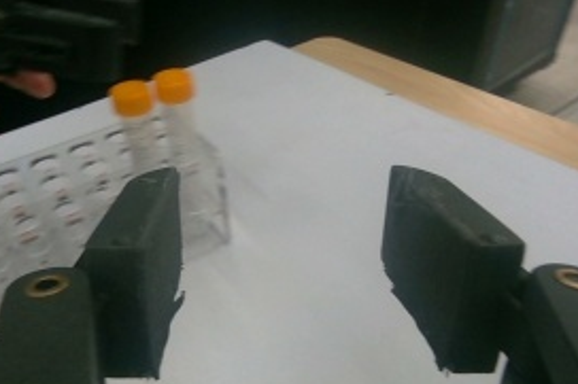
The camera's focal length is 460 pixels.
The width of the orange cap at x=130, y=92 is two centimetres.
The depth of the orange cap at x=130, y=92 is twenty-three centimetres.
